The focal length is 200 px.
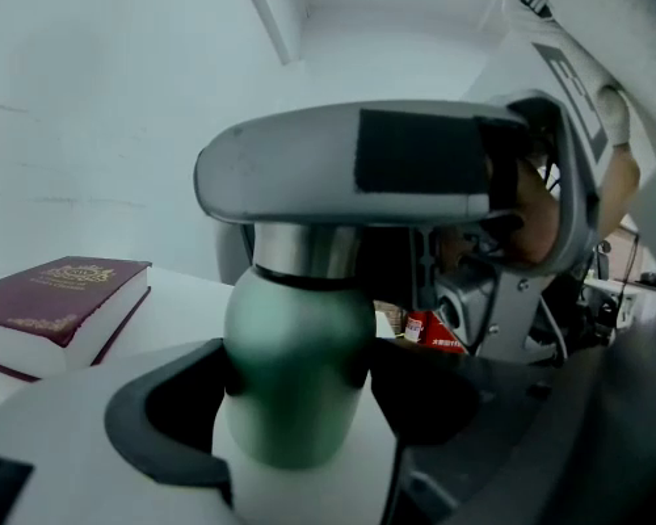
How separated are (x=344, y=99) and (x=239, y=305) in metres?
1.749

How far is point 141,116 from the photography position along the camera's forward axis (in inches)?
11.54

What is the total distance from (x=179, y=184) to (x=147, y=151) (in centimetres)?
15.4

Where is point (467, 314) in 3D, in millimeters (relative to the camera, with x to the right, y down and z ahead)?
(59, 22, 76)

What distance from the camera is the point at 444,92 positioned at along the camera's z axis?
1234 mm

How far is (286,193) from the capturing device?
4.1 centimetres

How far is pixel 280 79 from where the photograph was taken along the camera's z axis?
3.528 feet

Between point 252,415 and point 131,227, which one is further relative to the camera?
point 131,227

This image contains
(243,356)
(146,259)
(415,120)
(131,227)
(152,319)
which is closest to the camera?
(415,120)

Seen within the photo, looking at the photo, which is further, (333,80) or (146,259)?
(333,80)

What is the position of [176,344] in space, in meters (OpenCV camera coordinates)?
(-0.145, 0.085, 0.156)

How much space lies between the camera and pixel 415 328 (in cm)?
152.4

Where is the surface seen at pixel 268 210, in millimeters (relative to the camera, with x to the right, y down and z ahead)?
(-14, -12, 43)

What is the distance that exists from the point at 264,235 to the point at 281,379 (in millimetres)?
66

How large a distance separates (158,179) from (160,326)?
49.1 cm

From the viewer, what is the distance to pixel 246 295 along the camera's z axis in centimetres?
8.7

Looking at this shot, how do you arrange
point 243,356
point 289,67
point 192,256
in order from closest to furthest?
point 243,356, point 192,256, point 289,67

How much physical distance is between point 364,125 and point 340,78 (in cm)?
188.0

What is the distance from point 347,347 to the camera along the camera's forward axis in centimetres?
8.9

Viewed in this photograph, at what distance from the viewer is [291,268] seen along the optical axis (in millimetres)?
84

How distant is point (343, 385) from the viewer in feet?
0.305

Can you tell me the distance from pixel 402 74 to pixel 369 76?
29.4cm

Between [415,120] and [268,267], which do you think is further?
[268,267]
